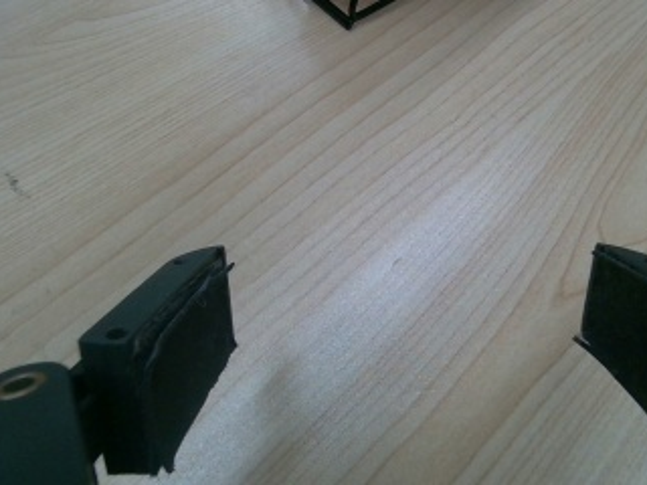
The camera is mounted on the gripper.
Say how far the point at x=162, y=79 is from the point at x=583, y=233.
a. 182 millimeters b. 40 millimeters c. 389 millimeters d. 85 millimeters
a
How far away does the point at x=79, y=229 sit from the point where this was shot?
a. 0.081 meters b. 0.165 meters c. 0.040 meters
b
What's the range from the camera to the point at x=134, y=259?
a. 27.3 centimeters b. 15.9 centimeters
b
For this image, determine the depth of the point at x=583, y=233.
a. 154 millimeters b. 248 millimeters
a
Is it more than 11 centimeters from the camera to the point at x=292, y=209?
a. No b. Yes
b
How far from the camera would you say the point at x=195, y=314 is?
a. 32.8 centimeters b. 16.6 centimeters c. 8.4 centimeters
c
